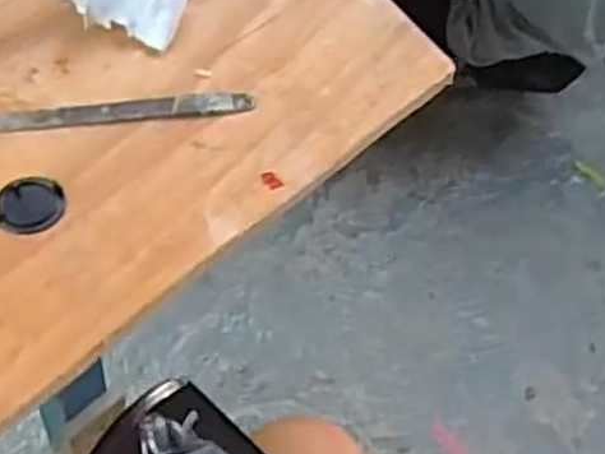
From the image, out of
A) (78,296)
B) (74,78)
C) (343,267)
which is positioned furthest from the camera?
(343,267)

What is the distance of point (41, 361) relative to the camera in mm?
340

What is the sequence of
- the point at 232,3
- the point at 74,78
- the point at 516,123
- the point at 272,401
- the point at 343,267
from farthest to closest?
the point at 516,123, the point at 343,267, the point at 272,401, the point at 232,3, the point at 74,78

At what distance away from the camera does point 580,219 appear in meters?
1.42

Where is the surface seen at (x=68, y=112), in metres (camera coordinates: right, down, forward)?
(-0.117, -0.057, 0.420)

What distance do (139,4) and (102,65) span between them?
0.129ft

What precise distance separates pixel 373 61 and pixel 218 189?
0.409 feet

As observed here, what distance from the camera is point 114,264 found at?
0.37 metres

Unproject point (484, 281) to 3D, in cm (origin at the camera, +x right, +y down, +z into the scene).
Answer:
(28.3, 8.4, 131.3)

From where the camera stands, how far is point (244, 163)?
16.27 inches

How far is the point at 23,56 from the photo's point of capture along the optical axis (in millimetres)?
442

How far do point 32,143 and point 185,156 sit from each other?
7.3 cm

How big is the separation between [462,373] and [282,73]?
0.85 m

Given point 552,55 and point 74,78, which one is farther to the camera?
point 552,55

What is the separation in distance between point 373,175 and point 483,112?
24.1 cm

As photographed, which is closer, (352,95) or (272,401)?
(352,95)

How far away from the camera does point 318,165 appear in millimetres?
415

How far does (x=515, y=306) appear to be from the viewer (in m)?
1.29

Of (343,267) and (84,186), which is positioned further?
(343,267)

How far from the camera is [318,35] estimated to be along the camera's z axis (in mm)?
472

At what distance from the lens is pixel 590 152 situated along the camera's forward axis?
1.59 meters

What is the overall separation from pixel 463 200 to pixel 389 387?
37.4 centimetres

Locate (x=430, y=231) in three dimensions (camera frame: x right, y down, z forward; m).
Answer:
(0.207, 0.007, 1.361)
